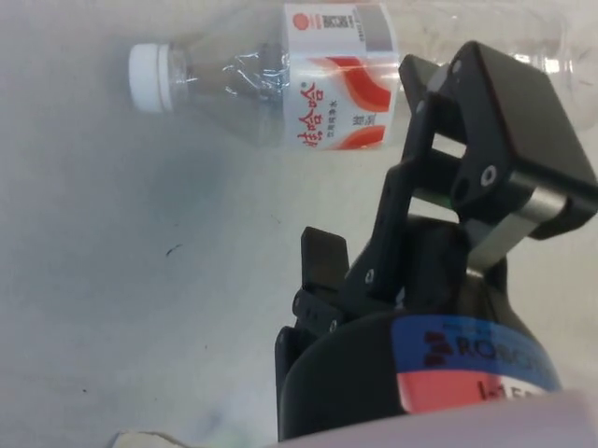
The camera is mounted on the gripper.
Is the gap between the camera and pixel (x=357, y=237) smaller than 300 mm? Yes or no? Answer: No
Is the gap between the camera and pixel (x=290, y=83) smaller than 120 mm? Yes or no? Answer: No
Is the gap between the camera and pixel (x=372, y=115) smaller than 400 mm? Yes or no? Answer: Yes
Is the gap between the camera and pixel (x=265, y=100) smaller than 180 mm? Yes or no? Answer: No
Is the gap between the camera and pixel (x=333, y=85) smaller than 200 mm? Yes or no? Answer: No
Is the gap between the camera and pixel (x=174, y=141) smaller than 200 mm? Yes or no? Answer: No
